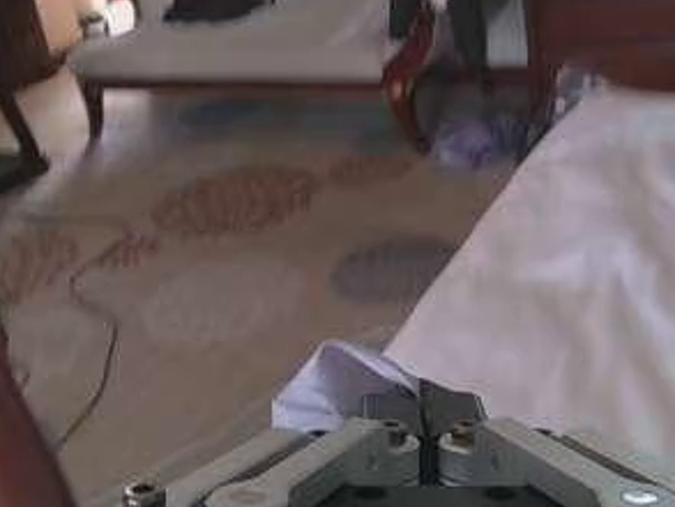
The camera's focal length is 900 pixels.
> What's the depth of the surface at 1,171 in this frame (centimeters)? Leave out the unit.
351.9
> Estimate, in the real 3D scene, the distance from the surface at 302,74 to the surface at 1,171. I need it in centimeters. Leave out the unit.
125.3
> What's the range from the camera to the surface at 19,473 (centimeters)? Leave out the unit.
76.3
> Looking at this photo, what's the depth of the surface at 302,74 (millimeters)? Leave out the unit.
3236
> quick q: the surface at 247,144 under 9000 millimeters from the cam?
Yes.
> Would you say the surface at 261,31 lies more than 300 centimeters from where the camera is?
Yes.
